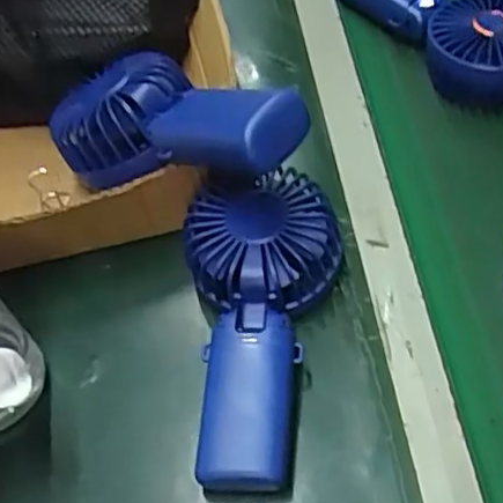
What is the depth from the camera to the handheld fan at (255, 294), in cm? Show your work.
Edge pixels: (261, 175), (277, 492)
Physical size across the view ≈ 17.0 cm
Apparent size = √((277 - 261)² + (492 - 175)²) = 317 px
Focal length ≈ 700 px
Distance = focal length × physical size / apparent size = 700 × 17.0 / 317 = 37.5 cm
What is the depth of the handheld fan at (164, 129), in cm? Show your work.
Edge pixels: (49, 131), (306, 106)
Physical size across the view ≈ 14.0 cm
Apparent size = √((306 - 49)² + (131 - 106)²) = 258 px
Distance = focal length × physical size / apparent size = 700 × 14.0 / 258 = 38.0 cm
